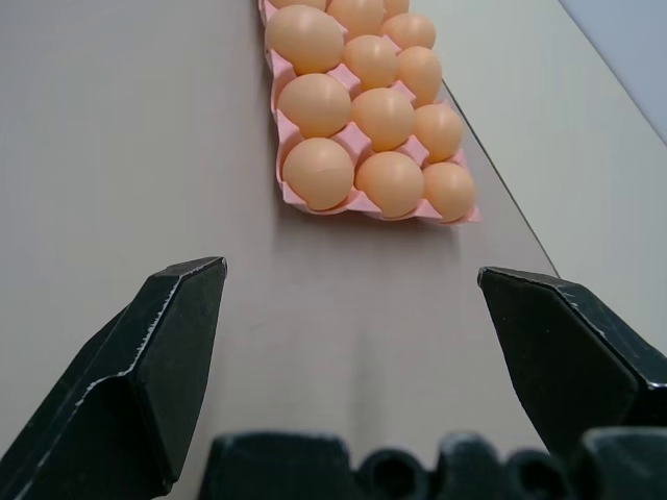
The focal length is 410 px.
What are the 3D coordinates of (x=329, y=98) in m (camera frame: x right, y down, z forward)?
(0.000, -0.084, 0.230)

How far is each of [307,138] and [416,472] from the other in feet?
0.663

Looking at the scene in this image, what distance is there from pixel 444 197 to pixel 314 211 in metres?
0.081

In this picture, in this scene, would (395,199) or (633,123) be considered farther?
(633,123)

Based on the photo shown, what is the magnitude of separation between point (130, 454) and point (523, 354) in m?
0.074

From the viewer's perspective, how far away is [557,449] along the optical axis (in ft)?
0.241

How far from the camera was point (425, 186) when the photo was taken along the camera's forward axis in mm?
247

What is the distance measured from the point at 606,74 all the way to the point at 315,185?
561 mm

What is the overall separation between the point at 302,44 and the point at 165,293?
0.708 feet

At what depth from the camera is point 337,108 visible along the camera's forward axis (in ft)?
0.761

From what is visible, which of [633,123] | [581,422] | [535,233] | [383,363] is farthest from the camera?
[633,123]

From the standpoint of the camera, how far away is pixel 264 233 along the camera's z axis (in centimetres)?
22.0

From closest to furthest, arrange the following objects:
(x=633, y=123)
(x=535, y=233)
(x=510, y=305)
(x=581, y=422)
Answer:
(x=581, y=422)
(x=510, y=305)
(x=535, y=233)
(x=633, y=123)

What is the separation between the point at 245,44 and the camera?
11.36 inches

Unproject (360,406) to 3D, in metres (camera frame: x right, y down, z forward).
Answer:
(0.014, 0.074, 0.193)

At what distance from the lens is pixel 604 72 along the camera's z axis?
562 millimetres

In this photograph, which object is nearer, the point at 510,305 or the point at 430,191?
the point at 510,305

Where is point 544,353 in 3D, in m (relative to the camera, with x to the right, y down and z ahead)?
(0.040, 0.019, 0.076)

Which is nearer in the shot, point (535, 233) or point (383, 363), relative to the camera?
point (383, 363)

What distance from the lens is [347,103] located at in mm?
237

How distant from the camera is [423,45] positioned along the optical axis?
0.306 meters

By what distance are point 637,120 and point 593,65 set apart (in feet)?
0.316

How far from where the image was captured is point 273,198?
23.5cm
